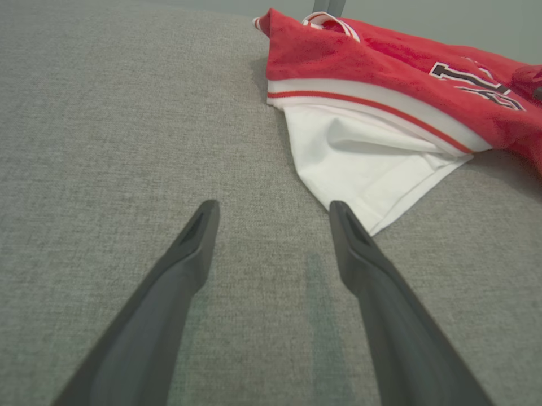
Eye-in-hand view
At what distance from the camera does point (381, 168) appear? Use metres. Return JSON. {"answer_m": 0.16}
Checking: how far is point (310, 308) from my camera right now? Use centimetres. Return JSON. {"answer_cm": 11}
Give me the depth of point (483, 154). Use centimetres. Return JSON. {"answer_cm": 18}
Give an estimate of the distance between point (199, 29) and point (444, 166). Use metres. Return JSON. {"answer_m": 0.22}
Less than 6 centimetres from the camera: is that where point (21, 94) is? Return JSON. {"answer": false}
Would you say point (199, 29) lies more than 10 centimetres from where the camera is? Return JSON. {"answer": true}
